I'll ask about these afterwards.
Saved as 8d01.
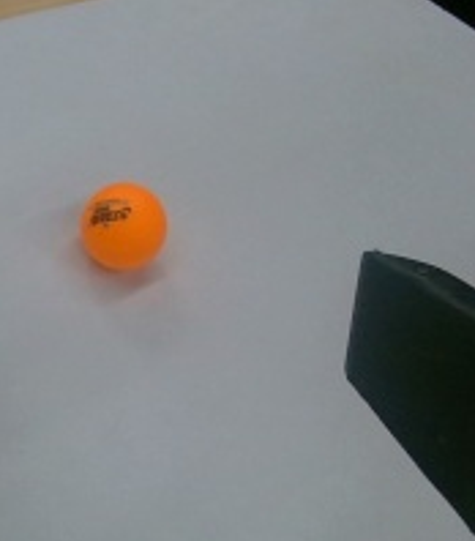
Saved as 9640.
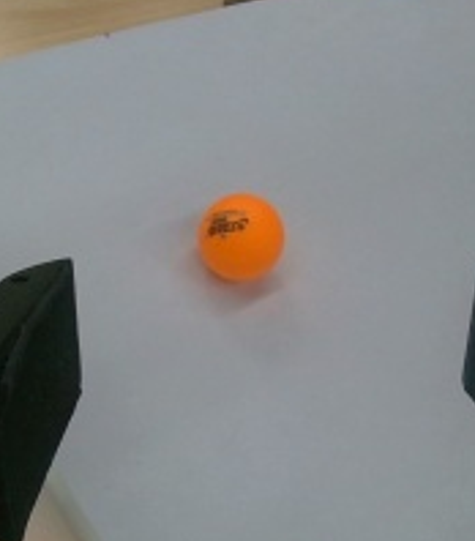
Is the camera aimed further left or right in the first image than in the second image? right
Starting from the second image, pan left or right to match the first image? right
